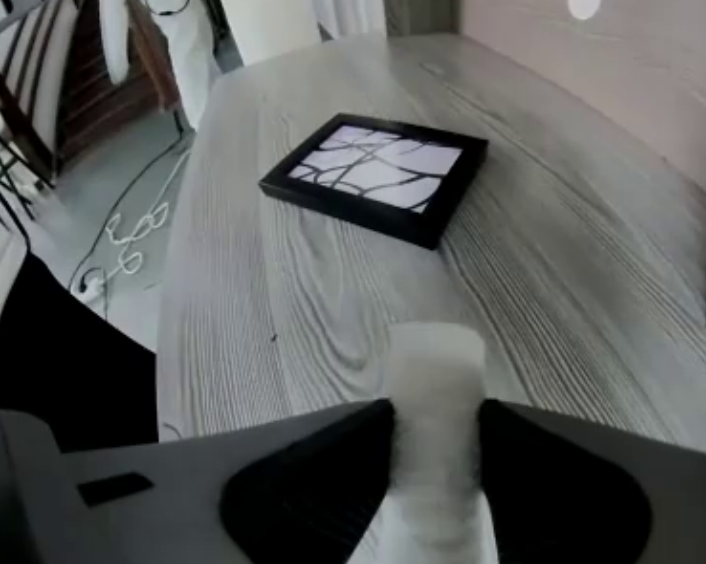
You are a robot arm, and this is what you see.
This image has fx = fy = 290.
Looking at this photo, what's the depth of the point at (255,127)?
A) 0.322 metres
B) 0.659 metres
A

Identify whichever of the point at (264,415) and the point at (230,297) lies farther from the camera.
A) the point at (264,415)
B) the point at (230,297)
B

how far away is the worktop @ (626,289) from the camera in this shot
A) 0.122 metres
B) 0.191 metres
A

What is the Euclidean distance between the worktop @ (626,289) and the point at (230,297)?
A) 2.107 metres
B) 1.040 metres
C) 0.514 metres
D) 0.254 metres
D

